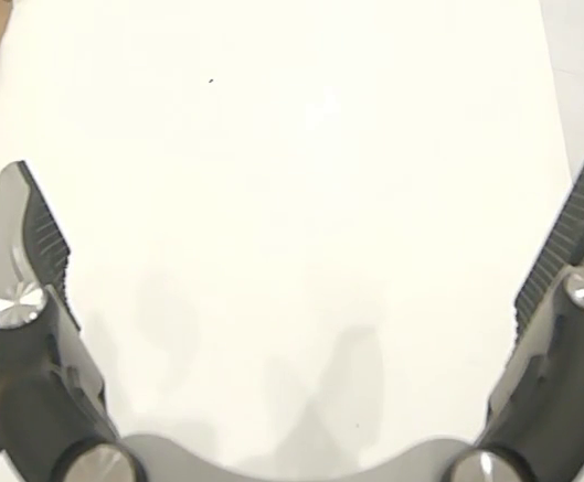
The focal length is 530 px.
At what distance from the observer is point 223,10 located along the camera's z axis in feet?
1.145

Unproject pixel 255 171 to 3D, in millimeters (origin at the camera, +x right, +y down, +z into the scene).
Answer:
(-17, -39, 296)

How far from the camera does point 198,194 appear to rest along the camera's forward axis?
284 mm

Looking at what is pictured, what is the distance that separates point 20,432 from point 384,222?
240 mm

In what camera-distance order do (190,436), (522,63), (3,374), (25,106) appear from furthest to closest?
(522,63)
(25,106)
(190,436)
(3,374)

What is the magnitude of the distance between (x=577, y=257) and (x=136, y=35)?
1.015 feet

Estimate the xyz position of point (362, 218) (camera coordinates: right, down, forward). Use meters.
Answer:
(0.041, -0.012, 0.293)

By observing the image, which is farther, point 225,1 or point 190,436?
point 225,1

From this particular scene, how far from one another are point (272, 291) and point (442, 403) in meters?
0.090

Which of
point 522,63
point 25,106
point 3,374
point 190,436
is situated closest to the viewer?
point 3,374

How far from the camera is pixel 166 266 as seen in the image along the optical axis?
10.41 inches

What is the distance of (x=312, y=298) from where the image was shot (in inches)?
10.59

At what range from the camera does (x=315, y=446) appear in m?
0.241

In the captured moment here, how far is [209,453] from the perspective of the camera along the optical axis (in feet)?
0.764

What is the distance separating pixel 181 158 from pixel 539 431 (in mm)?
247

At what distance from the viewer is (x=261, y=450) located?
0.237m

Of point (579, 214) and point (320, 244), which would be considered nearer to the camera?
point (579, 214)

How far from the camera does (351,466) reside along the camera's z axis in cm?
23.9

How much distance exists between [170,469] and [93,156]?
247 millimetres

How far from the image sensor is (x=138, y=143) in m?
0.292

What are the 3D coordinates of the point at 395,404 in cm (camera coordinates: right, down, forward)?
(4.8, 7.1, 25.3)

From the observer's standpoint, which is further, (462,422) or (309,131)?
(309,131)

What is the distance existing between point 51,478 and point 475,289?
9.81 inches
